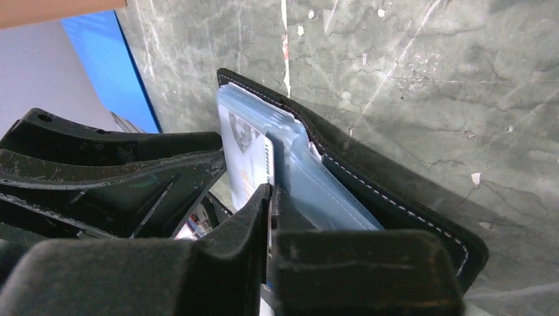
In the camera image, the white VIP card at (247,146) is present on which side of the wallet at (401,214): left or right?
=> left
With the camera looking straight north, which compass direction, east or west, leads from the white VIP card at (247,146) toward the wallet?
=> east
